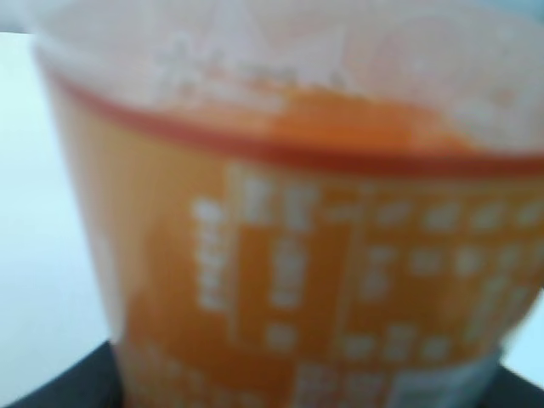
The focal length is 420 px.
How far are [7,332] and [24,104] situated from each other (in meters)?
0.195

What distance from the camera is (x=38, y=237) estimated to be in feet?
0.754

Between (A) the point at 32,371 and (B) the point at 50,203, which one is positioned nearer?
(A) the point at 32,371

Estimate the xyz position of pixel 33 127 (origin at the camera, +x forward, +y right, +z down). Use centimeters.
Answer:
(29.9, -17.1, -4.6)

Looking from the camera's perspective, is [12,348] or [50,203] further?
[50,203]

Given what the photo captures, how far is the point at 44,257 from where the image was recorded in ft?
0.726

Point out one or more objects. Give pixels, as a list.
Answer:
- label (323,281)

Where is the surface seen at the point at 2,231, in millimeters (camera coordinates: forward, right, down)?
(227, -147, 21)

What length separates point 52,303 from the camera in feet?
0.666

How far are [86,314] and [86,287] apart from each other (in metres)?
0.016

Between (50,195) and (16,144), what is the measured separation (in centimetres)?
5.5

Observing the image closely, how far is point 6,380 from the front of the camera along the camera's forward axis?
0.173 metres

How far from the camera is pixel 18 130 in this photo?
29.1cm

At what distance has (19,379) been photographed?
0.175 m

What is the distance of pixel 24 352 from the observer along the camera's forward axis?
183mm

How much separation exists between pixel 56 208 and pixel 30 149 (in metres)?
0.060

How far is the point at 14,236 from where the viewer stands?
226 millimetres
